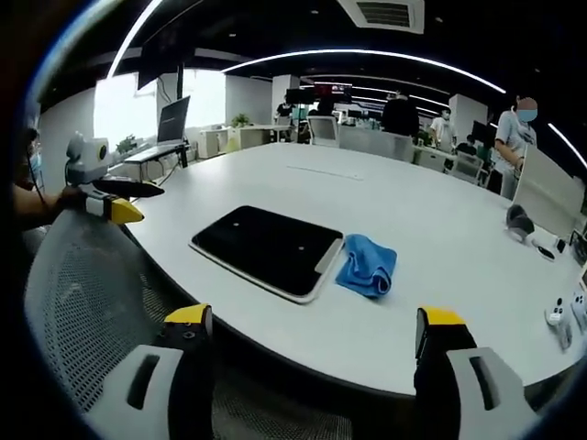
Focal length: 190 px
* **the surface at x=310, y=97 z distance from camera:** 352 cm
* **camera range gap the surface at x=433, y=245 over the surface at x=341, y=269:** 5 cm
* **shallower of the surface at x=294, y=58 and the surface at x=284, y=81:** the surface at x=294, y=58
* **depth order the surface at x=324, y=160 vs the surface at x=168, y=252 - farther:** the surface at x=324, y=160
